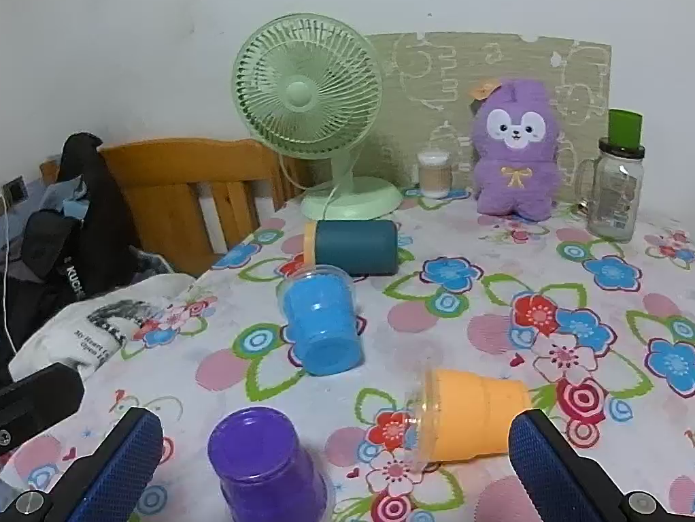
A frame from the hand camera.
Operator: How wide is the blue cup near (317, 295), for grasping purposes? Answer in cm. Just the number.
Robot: 6.2
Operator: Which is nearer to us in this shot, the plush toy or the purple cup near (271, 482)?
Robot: purple cup
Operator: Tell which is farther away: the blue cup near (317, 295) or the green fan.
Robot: green fan
